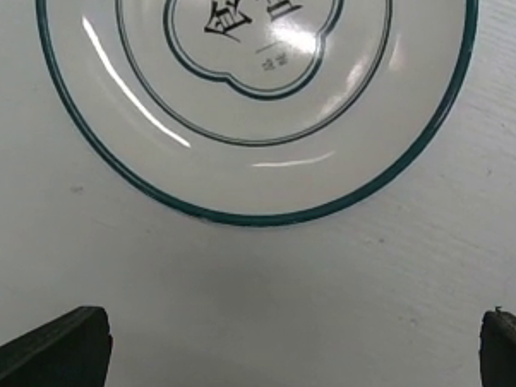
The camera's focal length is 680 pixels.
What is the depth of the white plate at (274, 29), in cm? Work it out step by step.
Real size: about 18.8 cm
Edges: (40, 29), (474, 29)
Apparent size = 474 - 40 = 434 px
Distance from the camera = focal length * real size / apparent size = 680 * 18.8 / 434 = 29.5 cm
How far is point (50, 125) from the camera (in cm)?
30.9
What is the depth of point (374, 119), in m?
0.297
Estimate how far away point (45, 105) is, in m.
0.307
